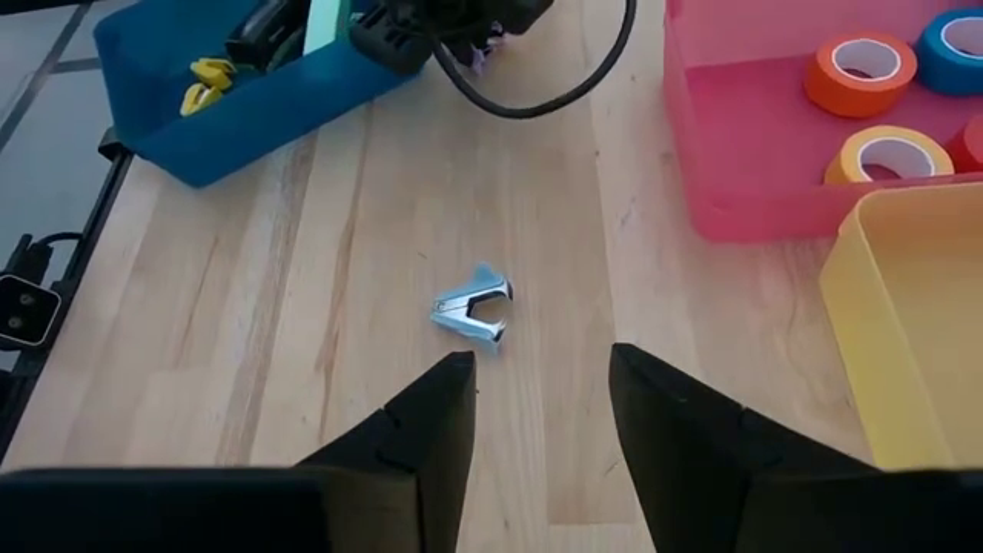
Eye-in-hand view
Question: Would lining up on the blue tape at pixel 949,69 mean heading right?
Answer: yes

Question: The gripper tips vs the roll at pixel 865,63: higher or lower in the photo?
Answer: The gripper tips are lower in the photo.

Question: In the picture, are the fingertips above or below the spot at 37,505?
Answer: In the picture, the fingertips are above the spot at 37,505.

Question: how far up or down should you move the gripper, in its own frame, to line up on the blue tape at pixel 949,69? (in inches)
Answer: Move the gripper 2.8 in up.

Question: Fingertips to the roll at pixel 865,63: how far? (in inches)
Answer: About 15.8 in from the roll at pixel 865,63.

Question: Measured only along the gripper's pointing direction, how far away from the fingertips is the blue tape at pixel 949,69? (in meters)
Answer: The blue tape at pixel 949,69 is 0.279 m ahead.

